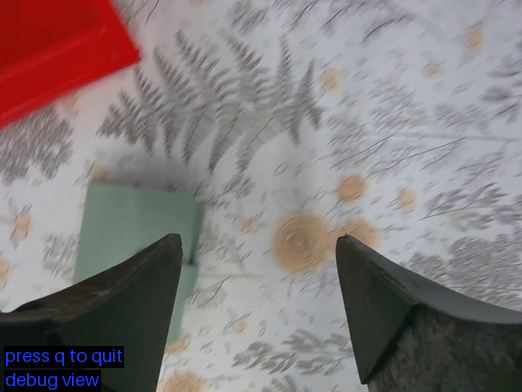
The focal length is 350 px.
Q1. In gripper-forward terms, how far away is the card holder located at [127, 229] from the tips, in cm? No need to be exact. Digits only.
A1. 6

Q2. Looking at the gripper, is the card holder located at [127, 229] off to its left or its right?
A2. left

